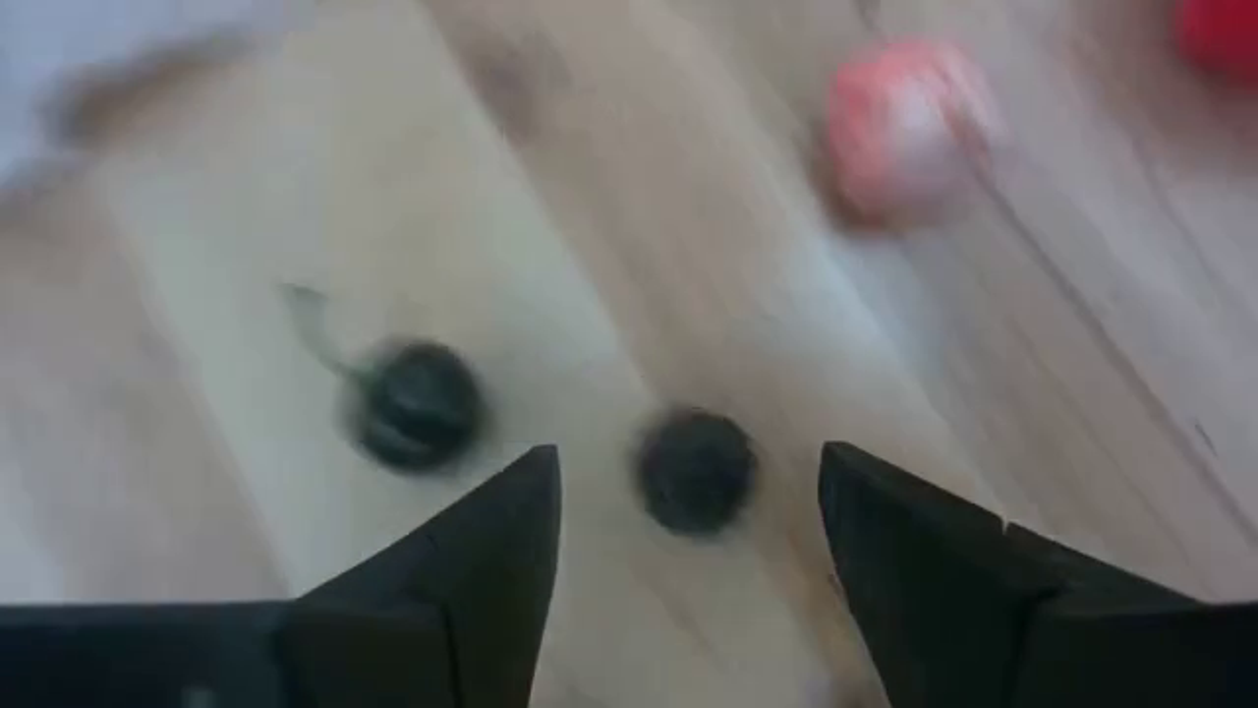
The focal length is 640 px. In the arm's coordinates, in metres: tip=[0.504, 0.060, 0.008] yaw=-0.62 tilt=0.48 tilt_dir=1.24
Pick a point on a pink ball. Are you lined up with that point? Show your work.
Pink ball: pixel (914, 120)
Where the gripper would land: (694, 460)
Offset right in the picture ≈ 0.037 m
Offset up in the picture ≈ 0.056 m
Picture right, in the arm's axes = (cos(yaw), sin(yaw)) = (cos(-0.62), sin(-0.62)) = (0.814, -0.581)
Picture up, in the arm's axes = (-sin(yaw), cos(yaw)) = (0.581, 0.814)
Move = offset right × picture right + offset up × picture up = 0.037 × (0.814, -0.581) + 0.056 × (0.581, 0.814) = (0.063, 0.024) m
Target = tip + move = (0.504, 0.060) + (0.063, 0.024) = (0.567, 0.084) m
Distance to move = √(0.063² + 0.024²) = 0.067 m
Lined up (within 0.02 m)? 0.067 ≥ 0.02, so no
